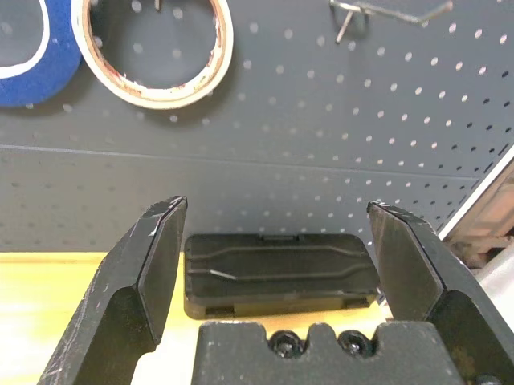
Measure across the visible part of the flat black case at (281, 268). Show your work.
Actual size ≈ 7.6 cm
Edges: (281, 235), (282, 313)
Size in the image = sqrt((282 - 281)^2 + (313 - 235)^2) = 78 px
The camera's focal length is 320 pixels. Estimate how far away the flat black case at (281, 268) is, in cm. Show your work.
Depth = focal length * actual size / size in the image = 320 * 7.6 / 78 = 31.2 cm
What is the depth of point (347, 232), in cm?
35.4
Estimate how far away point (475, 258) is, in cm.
104.1
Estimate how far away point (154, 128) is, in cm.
24.2
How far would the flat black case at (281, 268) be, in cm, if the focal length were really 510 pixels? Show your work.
Depth = focal length * actual size / size in the image = 510 * 7.6 / 78 = 49.7 cm
